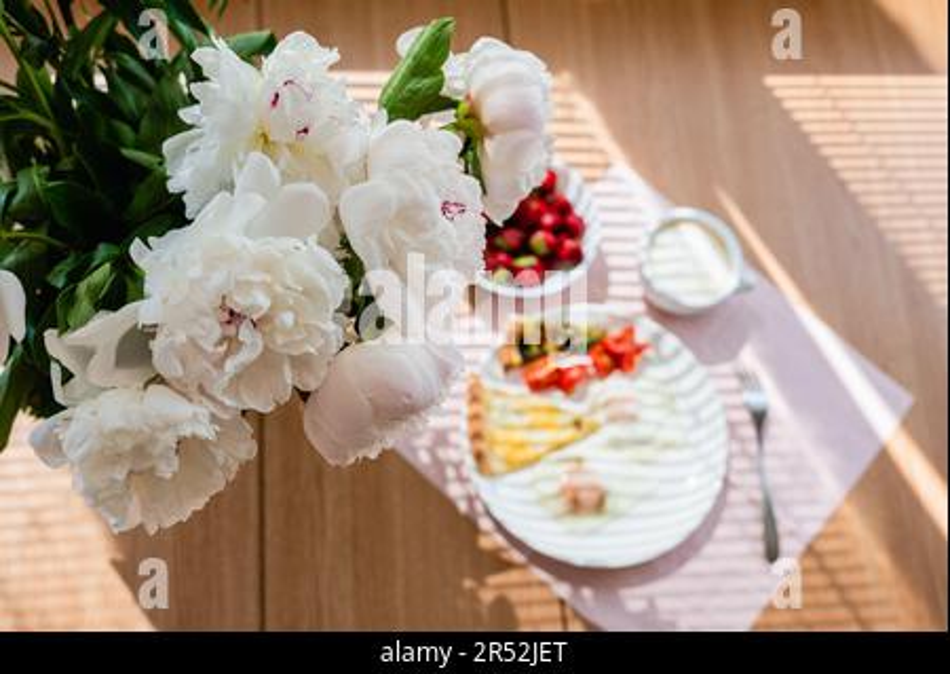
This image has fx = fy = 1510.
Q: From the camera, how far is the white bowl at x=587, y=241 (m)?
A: 1.48 metres
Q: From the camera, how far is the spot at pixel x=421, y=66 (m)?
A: 1.00 metres
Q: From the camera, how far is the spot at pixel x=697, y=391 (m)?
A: 1.47 metres
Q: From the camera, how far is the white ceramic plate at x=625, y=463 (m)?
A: 1.44 metres
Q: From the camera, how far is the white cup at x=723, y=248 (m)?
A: 1.52 metres
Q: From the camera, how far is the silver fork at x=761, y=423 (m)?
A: 1.48 metres
